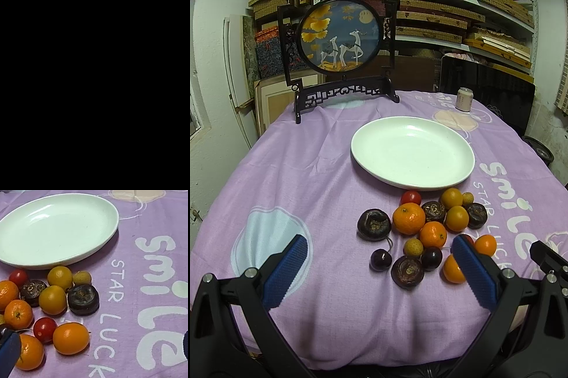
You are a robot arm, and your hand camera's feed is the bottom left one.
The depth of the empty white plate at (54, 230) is 38 cm.
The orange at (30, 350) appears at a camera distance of 19 cm.
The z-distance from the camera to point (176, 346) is 20 cm.
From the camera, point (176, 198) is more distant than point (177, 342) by 25 cm.
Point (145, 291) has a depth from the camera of 26 cm.
